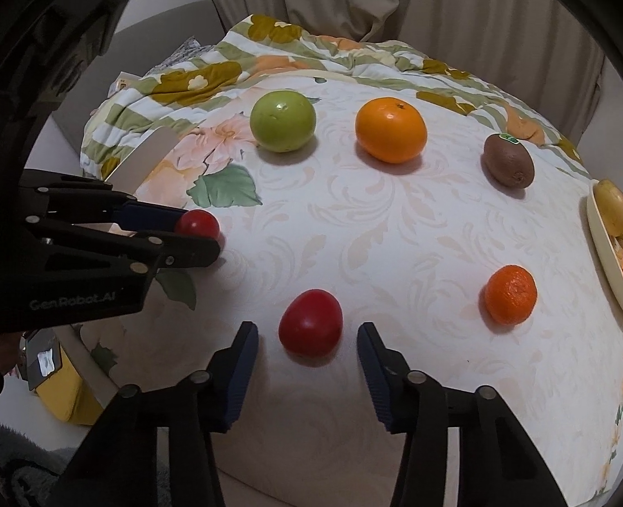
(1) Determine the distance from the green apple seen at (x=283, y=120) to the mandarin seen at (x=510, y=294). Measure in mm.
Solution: 188 mm
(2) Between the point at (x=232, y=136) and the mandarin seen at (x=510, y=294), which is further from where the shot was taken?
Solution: The point at (x=232, y=136)
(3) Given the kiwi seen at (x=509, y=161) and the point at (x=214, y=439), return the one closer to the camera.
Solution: The point at (x=214, y=439)
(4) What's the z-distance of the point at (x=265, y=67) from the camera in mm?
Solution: 670 mm
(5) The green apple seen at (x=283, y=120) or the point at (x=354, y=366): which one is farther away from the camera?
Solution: The green apple seen at (x=283, y=120)
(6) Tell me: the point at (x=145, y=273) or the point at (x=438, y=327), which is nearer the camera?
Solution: The point at (x=145, y=273)
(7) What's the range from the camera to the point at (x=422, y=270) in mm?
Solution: 143 mm
